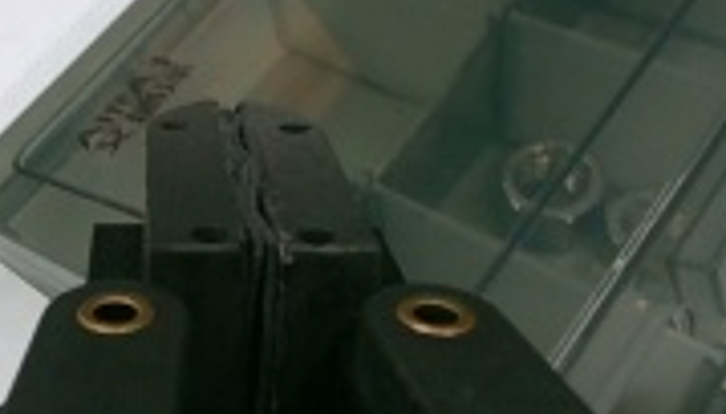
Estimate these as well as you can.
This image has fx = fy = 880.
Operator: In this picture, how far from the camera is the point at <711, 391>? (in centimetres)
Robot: 14 centimetres
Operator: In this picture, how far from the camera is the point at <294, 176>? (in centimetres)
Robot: 10 centimetres
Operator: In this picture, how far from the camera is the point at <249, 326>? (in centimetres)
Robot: 9 centimetres
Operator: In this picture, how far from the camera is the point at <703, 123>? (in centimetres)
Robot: 18 centimetres
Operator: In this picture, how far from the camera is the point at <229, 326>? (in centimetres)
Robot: 8 centimetres
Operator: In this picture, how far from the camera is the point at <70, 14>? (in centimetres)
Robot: 27 centimetres
